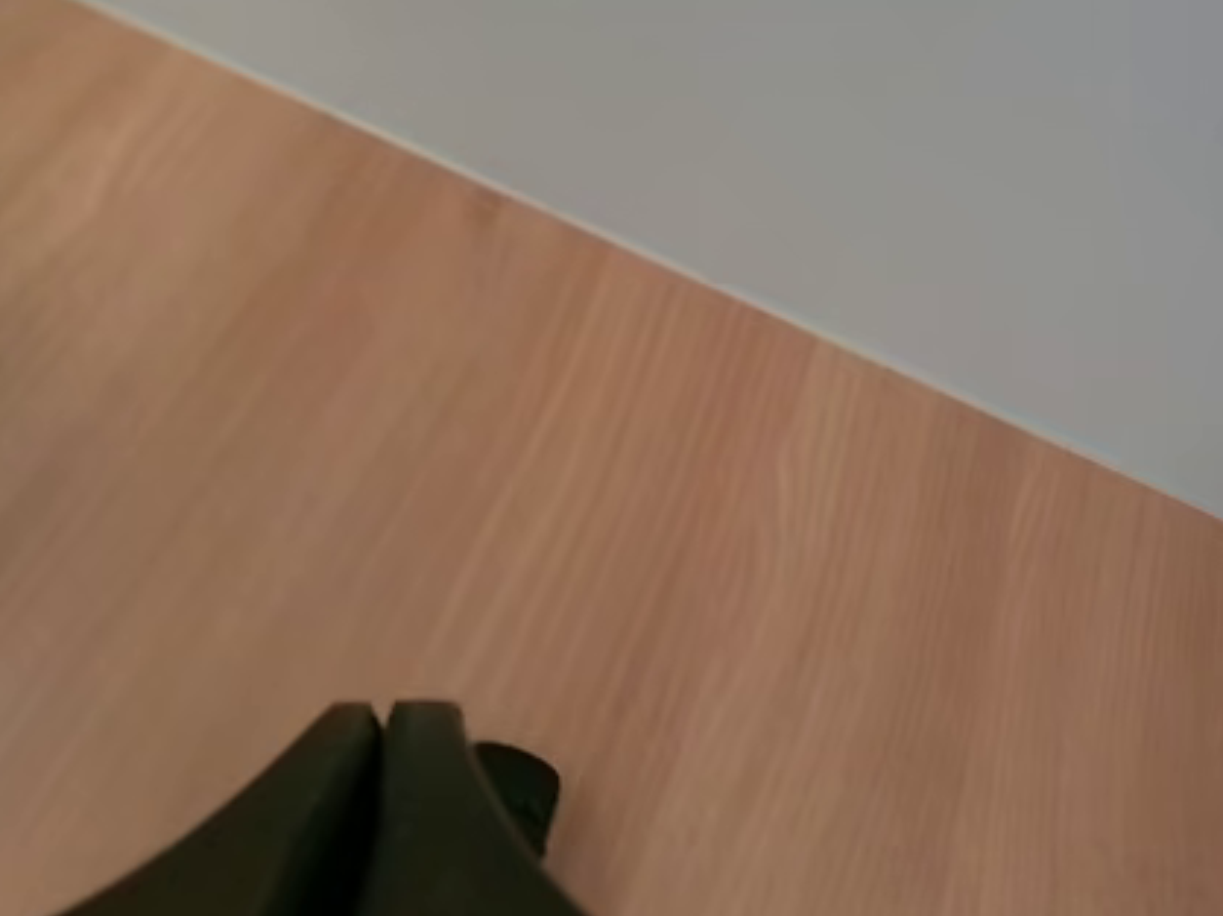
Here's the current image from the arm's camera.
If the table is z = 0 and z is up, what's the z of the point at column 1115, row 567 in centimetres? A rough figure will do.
0

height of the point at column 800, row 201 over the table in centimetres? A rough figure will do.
6

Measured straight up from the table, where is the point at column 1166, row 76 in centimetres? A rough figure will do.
15

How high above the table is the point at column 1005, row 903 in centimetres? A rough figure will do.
0

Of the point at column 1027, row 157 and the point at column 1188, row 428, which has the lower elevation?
point at column 1188, row 428

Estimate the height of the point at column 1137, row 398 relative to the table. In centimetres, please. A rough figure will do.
4

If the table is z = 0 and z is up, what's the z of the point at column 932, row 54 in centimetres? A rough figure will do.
12

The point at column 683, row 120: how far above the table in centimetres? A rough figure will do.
7

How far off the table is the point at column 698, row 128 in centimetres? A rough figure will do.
7

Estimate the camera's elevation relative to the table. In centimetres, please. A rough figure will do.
31

